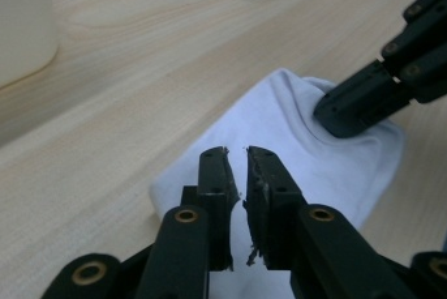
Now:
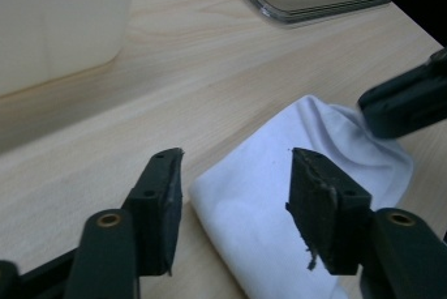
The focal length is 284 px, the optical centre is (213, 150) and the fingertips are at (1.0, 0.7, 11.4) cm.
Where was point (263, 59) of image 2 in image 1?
[229, 36]
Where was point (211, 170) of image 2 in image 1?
[169, 168]
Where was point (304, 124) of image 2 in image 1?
[279, 102]
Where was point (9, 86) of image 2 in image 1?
out of view
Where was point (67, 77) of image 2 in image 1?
out of view
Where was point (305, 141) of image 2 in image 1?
[281, 121]
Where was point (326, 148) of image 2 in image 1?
[304, 128]
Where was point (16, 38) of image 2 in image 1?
out of view
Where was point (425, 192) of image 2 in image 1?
[430, 158]
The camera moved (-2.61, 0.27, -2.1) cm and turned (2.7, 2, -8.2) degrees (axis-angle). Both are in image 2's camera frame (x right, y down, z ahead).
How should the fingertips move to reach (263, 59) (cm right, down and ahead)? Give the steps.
Same point in image 1: (229, 36)
Lens distortion: small
Without the rotation = (229, 36) rotated by (-2.7, -2, 8.2) degrees = (234, 54)
Shift in x = 234 - 263 = -29 px
Pixels from centre = 234 - 213 = 21 px
Depth = (focal length * move right - pixels from centre * move ahead) / shift = (284 * (-2.61) - 21 * (-2.1)) / (-29) = (-741.24 - (-44.1)) / (-29) = -697.14 / (-29) = 24.0 cm
Right of the camera = (x - centre x) * depth / focal length = (263 - 213) * 24.0 / 284 = 4.2 cm
Down from the camera = (y - centre y) * depth / focal length = (59 - 150) * 24.0 / 284 = -7.7 cm
Offset = (right, down, depth) - fingertips = (4.2, -7.7, 24.0) - (1.0, 0.7, 11.4) = (3.2, -8.4, 12.6) cm
Between the fingers? no
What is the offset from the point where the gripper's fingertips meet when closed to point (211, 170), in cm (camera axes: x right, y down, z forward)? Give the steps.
Same point in image 1: (169, 168)
Lens distortion: small
Without the rotation = (169, 168) rotated by (-2.7, -2, 8.2) degrees = (156, 174)
Shift in x = 156 - 211 = -55 px
Pixels from centre = 156 - 213 = -57 px
Depth = (focal length * move right - pixels from centre * move ahead) / shift = (284 * (-2.61) - (-57) * (-2.1)) / (-55) = (-741.24 - 119.7) / (-55) = -860.94 / (-55) = 15.7 cm
Right of the camera = (x - centre x) * depth / focal length = (211 - 213) * 15.7 / 284 = -0.1 cm
Down from the camera = (y - centre y) * depth / focal length = (170 - 150) * 15.7 / 284 = 1.1 cm
Offset = (right, down, depth) - fingertips = (-0.1, 1.1, 15.7) - (1.0, 0.7, 11.4) = (-1.1, 0.4, 4.3) cm
Between the fingers? no
